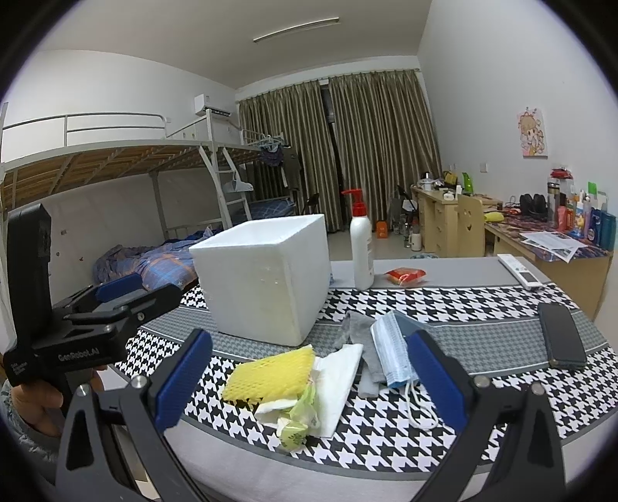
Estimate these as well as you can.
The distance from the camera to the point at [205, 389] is 0.264 m.
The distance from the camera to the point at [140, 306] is 0.122 m.
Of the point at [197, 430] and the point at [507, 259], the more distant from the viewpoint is the point at [507, 259].
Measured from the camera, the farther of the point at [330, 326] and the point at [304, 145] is the point at [304, 145].
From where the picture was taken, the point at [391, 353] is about 0.237 m away.
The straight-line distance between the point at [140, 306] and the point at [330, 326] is 0.301 m.
